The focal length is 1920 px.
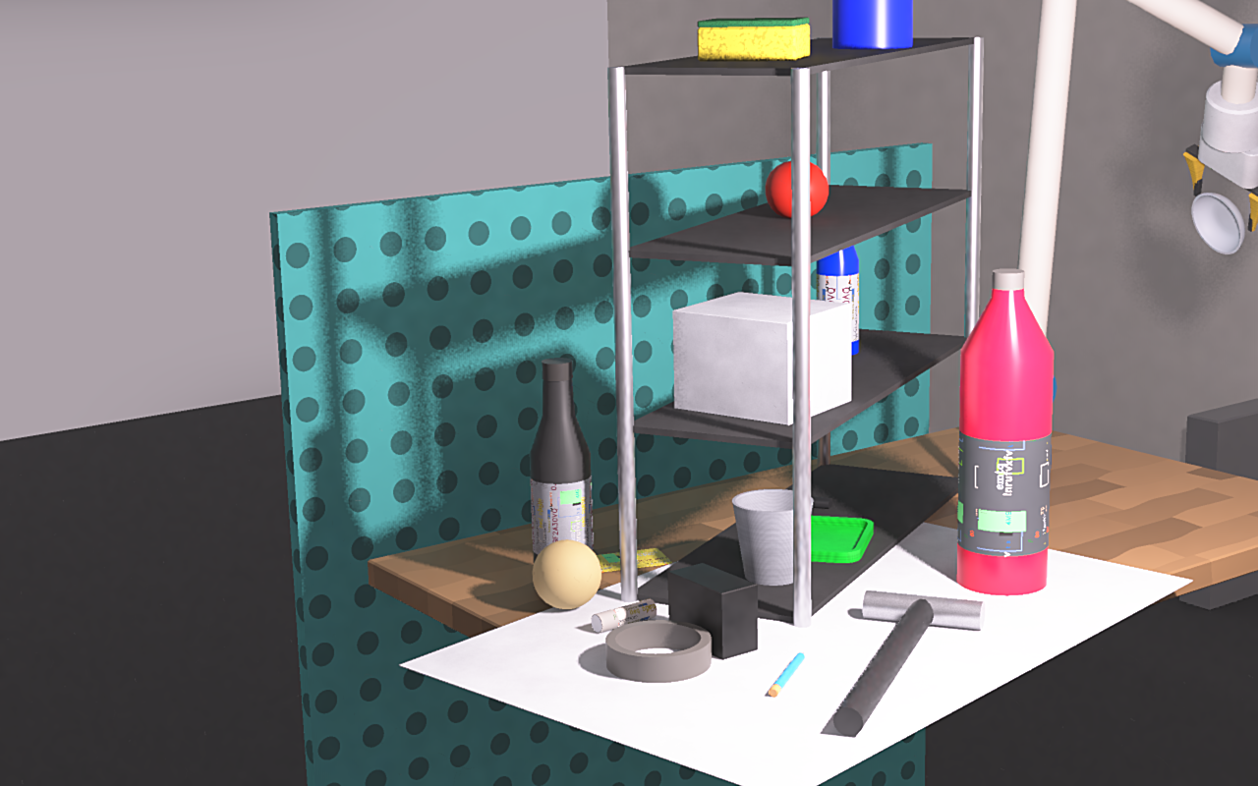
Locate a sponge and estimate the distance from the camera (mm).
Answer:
[753,39], 1786 mm

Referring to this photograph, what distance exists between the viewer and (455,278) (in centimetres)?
218.7

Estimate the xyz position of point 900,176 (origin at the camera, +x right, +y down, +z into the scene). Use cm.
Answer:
(36.4, -29.0, 256.6)

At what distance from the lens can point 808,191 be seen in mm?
1692

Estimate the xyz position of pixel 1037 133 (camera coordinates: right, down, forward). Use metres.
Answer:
(0.471, -0.300, 2.207)

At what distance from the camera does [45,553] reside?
4.83m

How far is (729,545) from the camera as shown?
200.9 cm

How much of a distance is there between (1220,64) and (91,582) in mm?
3175

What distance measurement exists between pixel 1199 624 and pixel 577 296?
2337 mm

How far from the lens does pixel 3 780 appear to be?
3.50 meters

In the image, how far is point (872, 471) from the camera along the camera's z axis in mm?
2279

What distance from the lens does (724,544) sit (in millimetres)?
2013

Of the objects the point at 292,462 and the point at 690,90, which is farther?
the point at 690,90

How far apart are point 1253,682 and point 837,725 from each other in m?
2.54

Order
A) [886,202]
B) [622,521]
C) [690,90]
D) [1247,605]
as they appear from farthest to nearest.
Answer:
[690,90], [1247,605], [886,202], [622,521]

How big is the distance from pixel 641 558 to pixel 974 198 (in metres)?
0.57

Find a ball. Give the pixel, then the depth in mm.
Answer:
[566, 574], 1812 mm

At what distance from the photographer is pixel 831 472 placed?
2279 mm

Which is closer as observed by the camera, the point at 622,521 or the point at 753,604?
the point at 753,604
